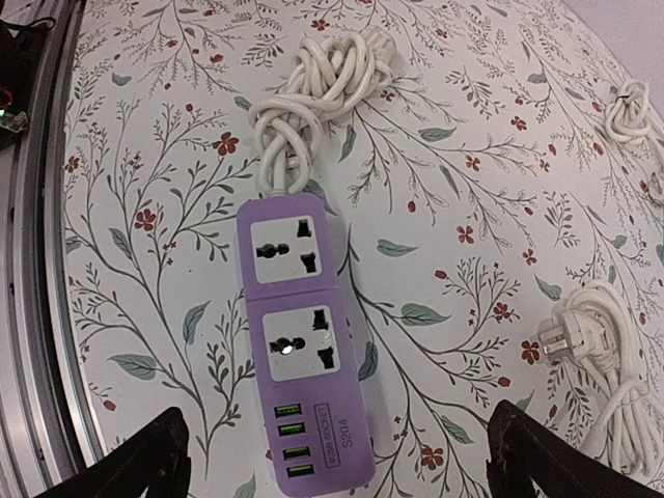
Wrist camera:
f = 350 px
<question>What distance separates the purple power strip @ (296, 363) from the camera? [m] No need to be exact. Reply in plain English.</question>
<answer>The range from the camera to the purple power strip @ (296, 363) is 0.16 m.</answer>
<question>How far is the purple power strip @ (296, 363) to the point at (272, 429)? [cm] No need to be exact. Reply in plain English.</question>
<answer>Straight-line distance, the purple power strip @ (296, 363) to the point at (272, 429): 3 cm.</answer>
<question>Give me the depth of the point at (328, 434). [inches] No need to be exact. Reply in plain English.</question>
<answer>From where the picture was taken, the point at (328, 434) is about 6 in away.</answer>
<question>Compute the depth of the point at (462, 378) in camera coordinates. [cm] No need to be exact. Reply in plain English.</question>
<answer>From the lens, the point at (462, 378) is about 20 cm away.</answer>
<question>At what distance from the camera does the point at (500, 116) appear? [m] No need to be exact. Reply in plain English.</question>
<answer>The distance between the lens and the point at (500, 116) is 0.28 m.</answer>
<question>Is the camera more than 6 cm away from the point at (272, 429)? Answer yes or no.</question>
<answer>Yes.</answer>
